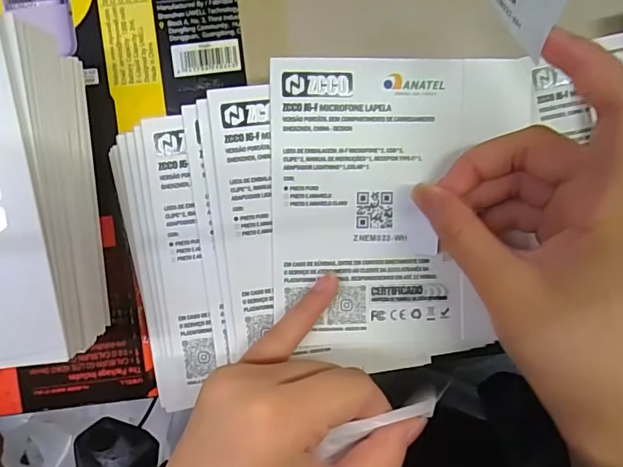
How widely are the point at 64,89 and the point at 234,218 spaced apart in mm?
85

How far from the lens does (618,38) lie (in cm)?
22.3

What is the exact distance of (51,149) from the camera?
178 mm

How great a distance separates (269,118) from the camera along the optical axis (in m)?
0.20

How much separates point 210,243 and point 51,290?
0.206ft

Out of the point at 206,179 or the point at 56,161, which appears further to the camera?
the point at 206,179

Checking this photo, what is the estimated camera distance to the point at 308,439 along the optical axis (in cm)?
15.4

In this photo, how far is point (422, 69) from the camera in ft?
0.67

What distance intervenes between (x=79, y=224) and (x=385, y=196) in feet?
0.41

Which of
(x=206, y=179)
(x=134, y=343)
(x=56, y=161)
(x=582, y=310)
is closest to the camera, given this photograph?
(x=582, y=310)

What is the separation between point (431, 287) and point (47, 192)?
155 millimetres

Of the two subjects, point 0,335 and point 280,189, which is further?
point 280,189

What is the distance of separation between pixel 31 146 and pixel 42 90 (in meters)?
0.03

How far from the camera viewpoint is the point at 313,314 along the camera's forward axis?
0.20m

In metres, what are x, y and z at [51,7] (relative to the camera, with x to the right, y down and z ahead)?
(-0.116, -0.101, 0.216)

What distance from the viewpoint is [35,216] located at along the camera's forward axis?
0.539ft

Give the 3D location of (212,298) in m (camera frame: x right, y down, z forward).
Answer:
(-0.042, 0.028, 0.207)

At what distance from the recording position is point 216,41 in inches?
8.69

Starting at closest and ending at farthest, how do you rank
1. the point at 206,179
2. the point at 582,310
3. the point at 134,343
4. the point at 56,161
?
1. the point at 582,310
2. the point at 56,161
3. the point at 206,179
4. the point at 134,343

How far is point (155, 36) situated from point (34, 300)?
0.13 m

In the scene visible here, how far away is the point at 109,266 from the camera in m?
0.22

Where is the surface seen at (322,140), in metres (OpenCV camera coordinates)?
(0.004, -0.039, 0.202)

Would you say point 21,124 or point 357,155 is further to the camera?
point 357,155
